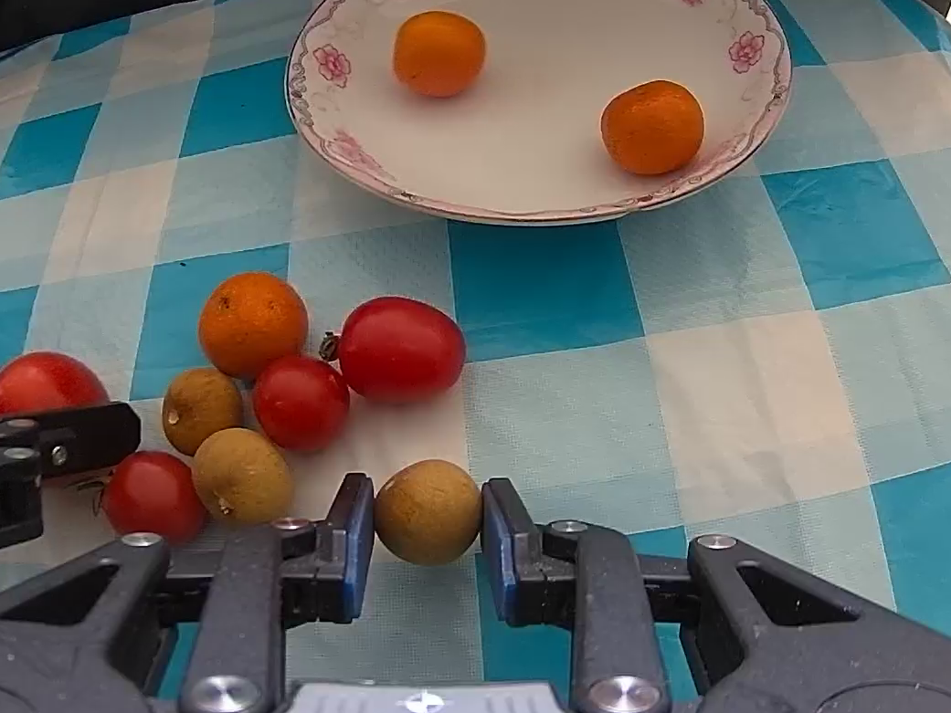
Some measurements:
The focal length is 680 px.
nearest pick (the plate located at (760, 67), the longan located at (427, 511)) - the longan
the orange located at (253, 325) width across - 33 millimeters
